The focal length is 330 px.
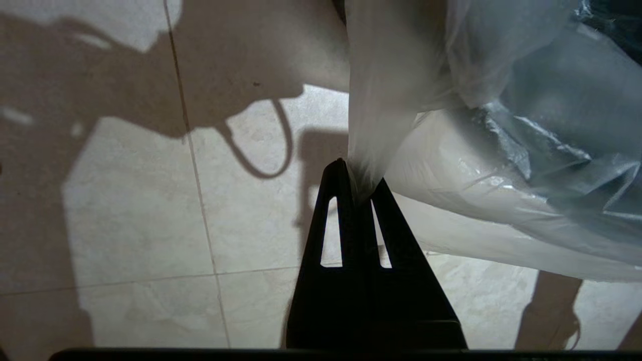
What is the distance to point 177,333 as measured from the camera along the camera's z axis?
48.5 cm

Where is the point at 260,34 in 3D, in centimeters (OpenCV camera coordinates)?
(-5.8, -14.9, 32.1)

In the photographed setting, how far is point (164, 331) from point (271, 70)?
15.97 inches

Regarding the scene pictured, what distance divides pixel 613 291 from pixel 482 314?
0.880 feet

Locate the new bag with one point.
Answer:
[381, 125]

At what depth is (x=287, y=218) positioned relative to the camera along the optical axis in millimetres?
422

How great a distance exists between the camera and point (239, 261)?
442 mm

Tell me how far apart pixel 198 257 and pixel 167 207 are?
8.2 centimetres

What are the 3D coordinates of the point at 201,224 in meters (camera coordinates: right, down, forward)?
(-0.147, 0.049, 0.406)

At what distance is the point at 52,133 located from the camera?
330 mm

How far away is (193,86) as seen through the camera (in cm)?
33.2

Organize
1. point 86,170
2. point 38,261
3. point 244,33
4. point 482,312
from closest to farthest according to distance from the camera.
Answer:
point 244,33 → point 86,170 → point 38,261 → point 482,312

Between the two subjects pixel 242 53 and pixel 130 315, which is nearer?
pixel 242 53

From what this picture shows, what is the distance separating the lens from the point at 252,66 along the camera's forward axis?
0.33m

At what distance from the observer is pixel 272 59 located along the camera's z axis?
0.33 m

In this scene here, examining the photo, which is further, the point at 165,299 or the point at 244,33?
the point at 165,299

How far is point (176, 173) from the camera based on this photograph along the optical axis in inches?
14.60

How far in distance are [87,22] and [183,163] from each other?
0.15m
